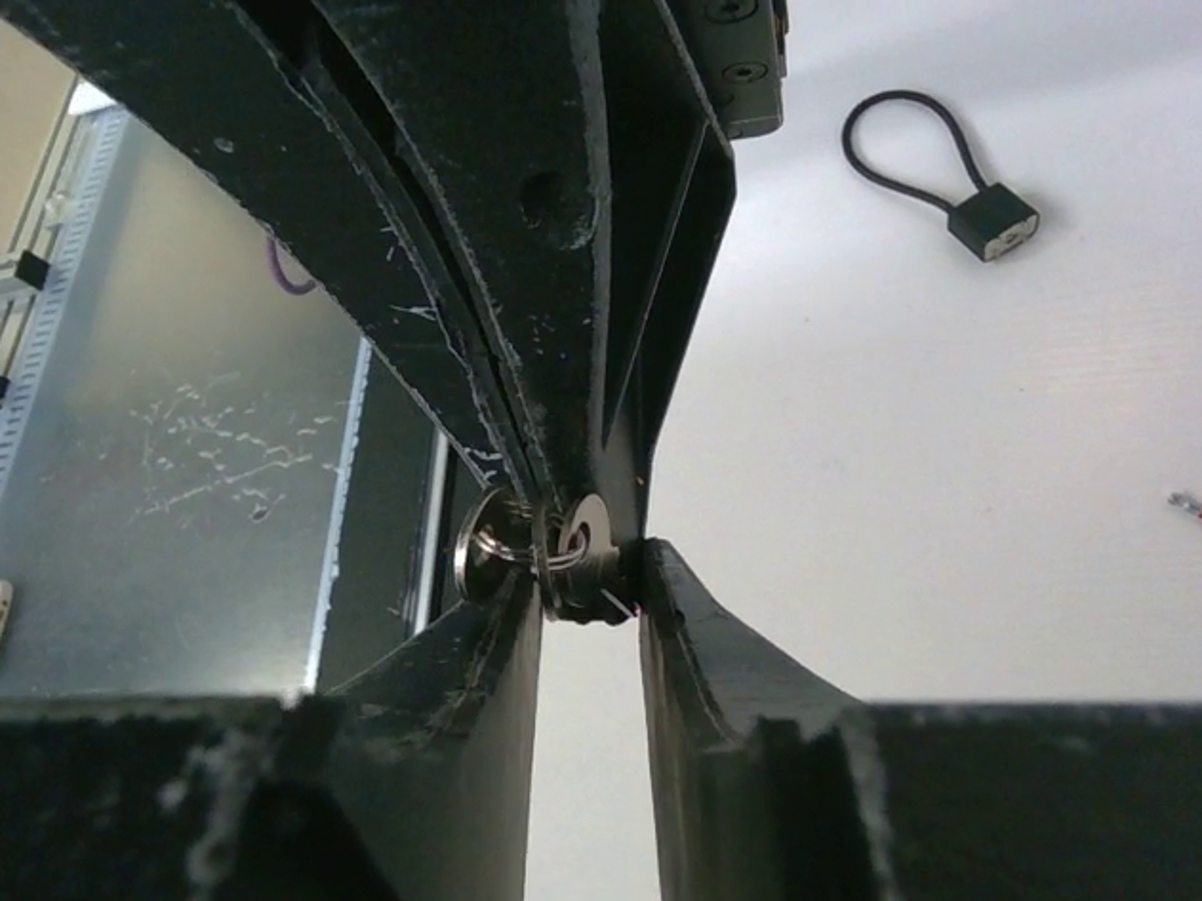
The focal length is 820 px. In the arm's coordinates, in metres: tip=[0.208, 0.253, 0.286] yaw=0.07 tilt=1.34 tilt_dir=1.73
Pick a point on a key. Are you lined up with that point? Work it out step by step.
Key: pixel (585, 543)
Spot straight below the gripper: (798, 731)
Gap right in the picture ≈ 0.008 m, after correcting for the viewing angle (in raw pixels, the point is left of the landing spot)
Gap up in the picture ≈ -0.006 m, after correcting for the viewing angle (in raw pixels, the point is above the landing spot)
Picture right, in the arm's axes = (cos(yaw), sin(yaw)) = (cos(0.07), sin(0.07)) = (0.998, 0.070)
Picture up, in the arm's axes = (-sin(yaw), cos(yaw)) = (-0.070, 0.998)
Move = gap right · picture right + gap up · picture up = 0.008 · (0.998, 0.070) + (-0.006) · (-0.070, 0.998) = (0.008, -0.005) m
New position = tip + move = (0.208, 0.253) + (0.008, -0.005) = (0.216, 0.248) m
Distance to move = √(0.008² + (-0.005)²) = 0.009 m
Lined up (within 0.02 m)? 0.009 < 0.02, so yes
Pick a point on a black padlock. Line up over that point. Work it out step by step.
Black padlock: pixel (989, 218)
Spot straight below the gripper: (798, 731)
Gap right in the picture ≈ 0.130 m
Gap up in the picture ≈ 0.248 m
Picture right, in the arm's axes = (cos(yaw), sin(yaw)) = (cos(0.07), sin(0.07)) = (0.998, 0.070)
Picture up, in the arm's axes = (-sin(yaw), cos(yaw)) = (-0.070, 0.998)
Move = gap right · picture right + gap up · picture up = 0.130 · (0.998, 0.070) + 0.248 · (-0.070, 0.998) = (0.112, 0.257) m
New position = tip + move = (0.208, 0.253) + (0.112, 0.257) = (0.320, 0.510) m
Distance to move = √(0.112² + 0.257²) = 0.280 m
Lined up before the move (within 0.02 m)? 0.280 ≥ 0.02, so no
